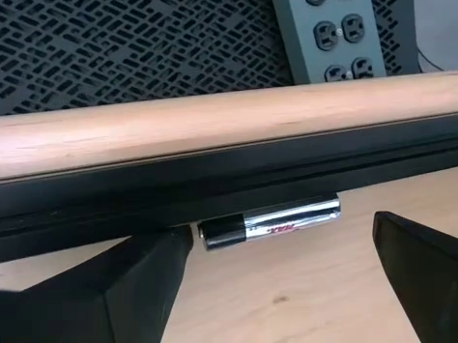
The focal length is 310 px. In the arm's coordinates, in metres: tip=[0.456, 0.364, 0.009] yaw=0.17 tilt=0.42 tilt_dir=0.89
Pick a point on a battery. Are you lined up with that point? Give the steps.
Battery: pixel (264, 222)
Where the gripper would land: (280, 227)
Error right in the image ≈ -0.008 m
Error up in the image ≈ 0.003 m
Image right, in the arm's axes = (cos(yaw), sin(yaw)) = (cos(0.17), sin(0.17)) = (0.986, 0.169)
Image up, in the arm's axes = (-sin(yaw), cos(yaw)) = (-0.169, 0.986)
Move = error right × image right + error up × image up = -0.008 × (0.986, 0.169) + 0.003 × (-0.169, 0.986) = (-0.008, 0.002) m
Goal = tip + move = (0.456, 0.364) + (-0.008, 0.002) = (0.448, 0.366) m
Length of the move = √((-0.008)² + 0.002²) = 0.008 m
Lined up (within 0.02 m)? 0.008 < 0.02, so yes
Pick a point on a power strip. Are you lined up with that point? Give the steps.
Power strip: pixel (327, 22)
Where the gripper would land: (280, 227)
Error right in the image ≈ 0.030 m
Error up in the image ≈ 0.081 m
Image right, in the arm's axes = (cos(yaw), sin(yaw)) = (cos(0.17), sin(0.17)) = (0.986, 0.169)
Image up, in the arm's axes = (-sin(yaw), cos(yaw)) = (-0.169, 0.986)
Move = error right × image right + error up × image up = 0.030 × (0.986, 0.169) + 0.081 × (-0.169, 0.986) = (0.016, 0.085) m
Goal = tip + move = (0.456, 0.364) + (0.016, 0.085) = (0.472, 0.449) m
Length of the move = √(0.016² + 0.085²) = 0.086 m
Lined up (within 0.02 m)? 0.086 ≥ 0.02, so no
